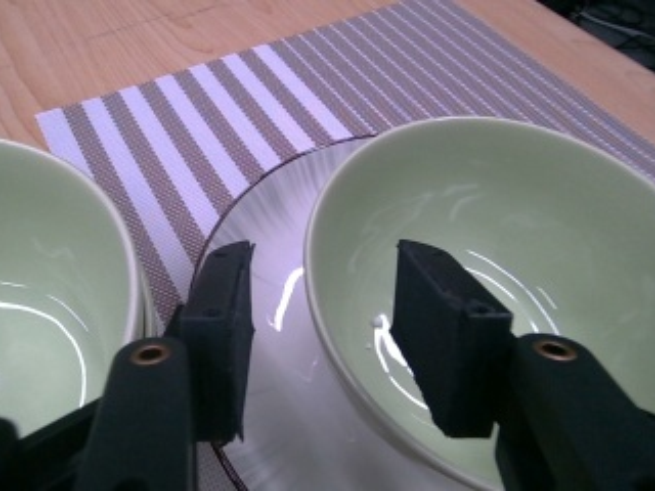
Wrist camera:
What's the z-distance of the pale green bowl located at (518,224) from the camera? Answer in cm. 18.3
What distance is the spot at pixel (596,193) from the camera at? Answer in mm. 164
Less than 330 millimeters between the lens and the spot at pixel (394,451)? yep
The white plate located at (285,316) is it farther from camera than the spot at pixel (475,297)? yep
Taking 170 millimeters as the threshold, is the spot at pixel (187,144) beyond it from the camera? yep
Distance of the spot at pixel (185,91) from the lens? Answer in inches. 10.4
